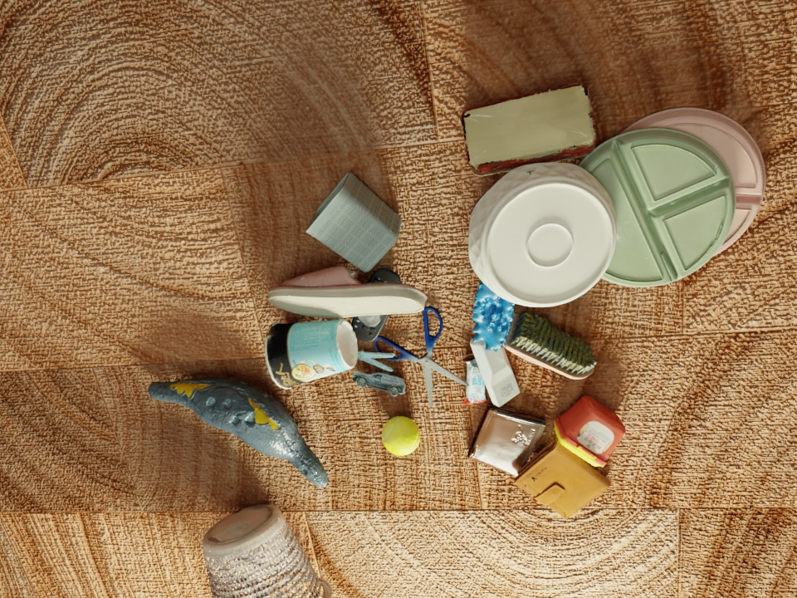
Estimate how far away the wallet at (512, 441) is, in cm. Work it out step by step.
Edges: (518, 412), (493, 467)
True span parallel to the image plane ≈ 10.0 cm
Span in the image = √((518 − 493)² + (467 − 412)²) = 60 px
Focal length ≈ 760 px
Depth = focal length × true span / span in the image = 760 × 10.0 / 60 = 126.7 cm
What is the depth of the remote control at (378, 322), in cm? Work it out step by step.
Edges: (390, 269), (360, 341)
True span parallel to the image plane ≈ 12.3 cm
Span in the image = √((390 − 360)² + (341 − 269)²) = 78 px
Depth = focal length × true span / span in the image = 760 × 12.3 / 78 = 119.8 cm
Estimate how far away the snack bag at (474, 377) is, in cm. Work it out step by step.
Edges: (472, 355), (473, 404)
True span parallel to the image plane ≈ 7.8 cm
Span in the image = √((473 − 472)² + (404 − 355)²) = 49 px
Depth = focal length × true span / span in the image = 760 × 7.8 / 49 = 121.0 cm
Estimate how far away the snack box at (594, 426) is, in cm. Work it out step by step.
Edges: (560, 414), (613, 450)
True span parallel to the image plane ≈ 10.1 cm
Span in the image = √((613 − 560)² + (450 − 414)²) = 64 px
Depth = focal length × true span / span in the image = 760 × 10.1 / 64 = 119.9 cm
